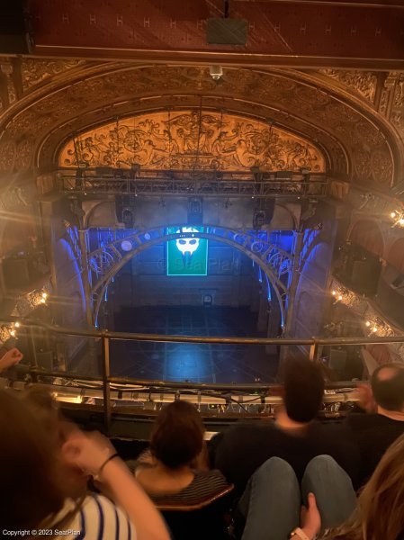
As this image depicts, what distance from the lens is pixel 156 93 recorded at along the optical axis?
789cm

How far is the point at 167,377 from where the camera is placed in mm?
11117

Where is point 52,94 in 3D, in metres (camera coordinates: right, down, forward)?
(-2.45, -2.88, 6.57)

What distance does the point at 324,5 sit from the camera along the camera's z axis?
188 inches

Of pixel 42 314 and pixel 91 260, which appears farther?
pixel 91 260

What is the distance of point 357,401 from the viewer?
2.99 metres

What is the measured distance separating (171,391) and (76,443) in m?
2.37

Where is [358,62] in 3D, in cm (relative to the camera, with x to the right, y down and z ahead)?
(200, -265, 512)

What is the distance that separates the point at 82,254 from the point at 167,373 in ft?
13.4

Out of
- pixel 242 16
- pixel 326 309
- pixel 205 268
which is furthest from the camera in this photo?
pixel 205 268

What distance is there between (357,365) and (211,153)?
608cm

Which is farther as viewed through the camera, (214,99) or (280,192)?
(280,192)

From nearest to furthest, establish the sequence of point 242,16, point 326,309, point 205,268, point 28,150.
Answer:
point 242,16
point 28,150
point 326,309
point 205,268

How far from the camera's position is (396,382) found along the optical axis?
228cm

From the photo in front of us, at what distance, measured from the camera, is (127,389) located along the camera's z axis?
3.92 meters

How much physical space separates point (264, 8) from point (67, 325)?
27.4 feet

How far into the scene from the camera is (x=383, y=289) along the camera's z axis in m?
8.19

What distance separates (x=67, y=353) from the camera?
10.5m

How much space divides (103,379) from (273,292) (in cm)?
1090

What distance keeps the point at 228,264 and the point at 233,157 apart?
21.6ft

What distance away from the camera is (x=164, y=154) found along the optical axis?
9703mm

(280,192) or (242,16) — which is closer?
(242,16)

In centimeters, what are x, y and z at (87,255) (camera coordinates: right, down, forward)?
(-314, -41, 1104)
